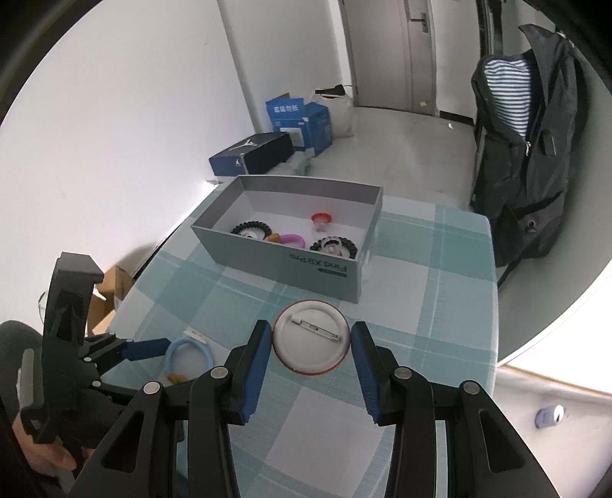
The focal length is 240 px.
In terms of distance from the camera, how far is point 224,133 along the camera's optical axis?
1.025 metres

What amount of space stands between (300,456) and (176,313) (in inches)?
7.97

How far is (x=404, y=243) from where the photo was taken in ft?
0.807

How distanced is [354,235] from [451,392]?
0.214 meters

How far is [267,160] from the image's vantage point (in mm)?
999

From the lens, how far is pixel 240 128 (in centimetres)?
110.0

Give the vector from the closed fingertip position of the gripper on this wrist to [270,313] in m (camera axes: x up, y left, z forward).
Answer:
(-0.009, 0.042, 0.094)

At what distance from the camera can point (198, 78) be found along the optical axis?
74.6 centimetres

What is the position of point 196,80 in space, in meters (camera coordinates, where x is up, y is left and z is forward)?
(0.861, 0.541, 0.742)

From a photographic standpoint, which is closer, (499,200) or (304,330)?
(304,330)

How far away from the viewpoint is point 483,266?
20.5 cm

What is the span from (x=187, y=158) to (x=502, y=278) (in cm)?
128.4

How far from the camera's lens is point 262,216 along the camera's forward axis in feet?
1.021

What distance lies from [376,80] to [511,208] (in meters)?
2.265

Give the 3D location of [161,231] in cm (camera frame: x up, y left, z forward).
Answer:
(15.7, 69.5, 91.4)

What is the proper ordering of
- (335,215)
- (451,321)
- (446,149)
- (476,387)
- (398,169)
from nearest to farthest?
(476,387)
(451,321)
(335,215)
(398,169)
(446,149)

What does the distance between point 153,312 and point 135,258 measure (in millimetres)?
827

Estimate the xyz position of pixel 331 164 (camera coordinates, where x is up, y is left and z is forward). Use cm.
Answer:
(57.2, -10.3, 124.1)

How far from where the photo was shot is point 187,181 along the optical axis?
0.953 meters

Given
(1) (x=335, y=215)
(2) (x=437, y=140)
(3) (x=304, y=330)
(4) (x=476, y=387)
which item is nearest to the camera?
(4) (x=476, y=387)

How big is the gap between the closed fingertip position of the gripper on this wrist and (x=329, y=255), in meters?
0.062

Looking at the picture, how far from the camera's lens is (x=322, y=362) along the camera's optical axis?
0.378ft

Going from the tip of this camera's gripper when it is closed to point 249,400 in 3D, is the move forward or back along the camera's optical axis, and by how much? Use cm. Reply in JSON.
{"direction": "back", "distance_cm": 6.0}

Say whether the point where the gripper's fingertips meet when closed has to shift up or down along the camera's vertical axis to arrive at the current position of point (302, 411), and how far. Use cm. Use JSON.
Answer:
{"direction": "down", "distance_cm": 7.8}

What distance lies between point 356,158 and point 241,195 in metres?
1.158

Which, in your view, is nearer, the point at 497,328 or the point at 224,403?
the point at 224,403

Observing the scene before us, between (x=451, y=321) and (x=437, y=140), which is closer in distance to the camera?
(x=451, y=321)
